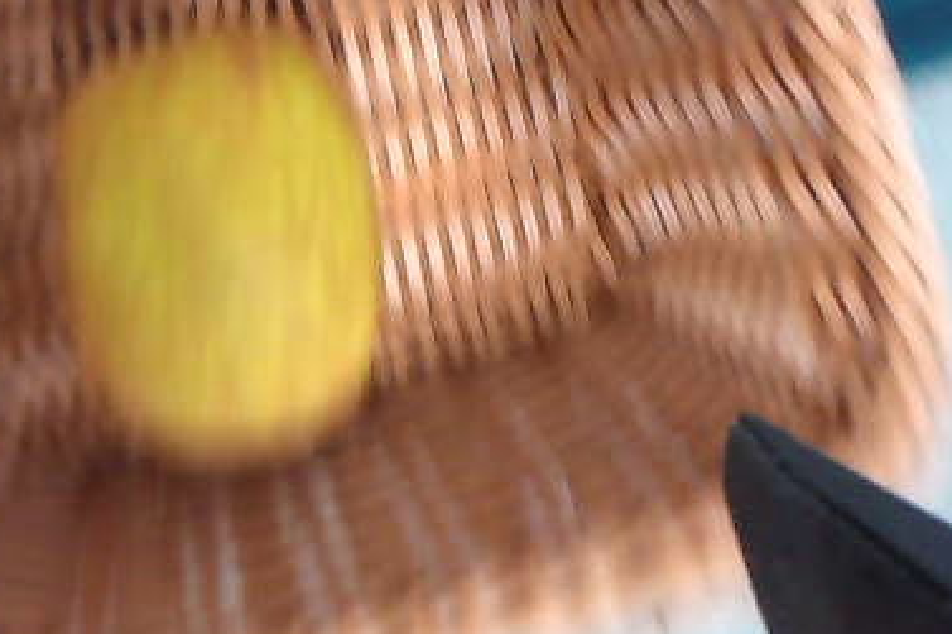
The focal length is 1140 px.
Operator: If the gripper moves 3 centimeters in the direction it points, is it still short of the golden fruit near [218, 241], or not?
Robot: yes
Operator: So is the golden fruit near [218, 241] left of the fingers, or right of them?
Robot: left
